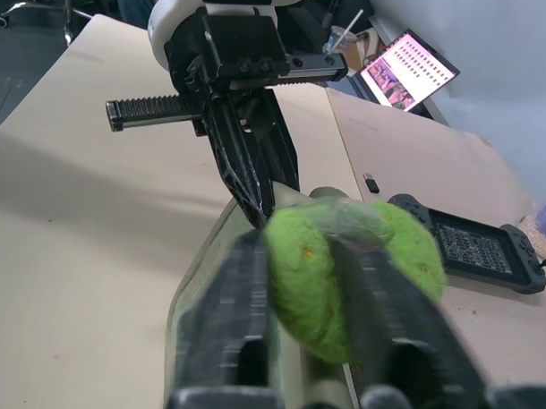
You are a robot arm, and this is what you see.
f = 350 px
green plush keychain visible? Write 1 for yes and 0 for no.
1
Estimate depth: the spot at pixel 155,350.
Approximately 23.8 centimeters.
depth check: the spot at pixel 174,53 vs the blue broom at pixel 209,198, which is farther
I don't see the blue broom anywhere in the frame.
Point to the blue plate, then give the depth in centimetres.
I'd need a view that shows the blue plate, and this one doesn't.
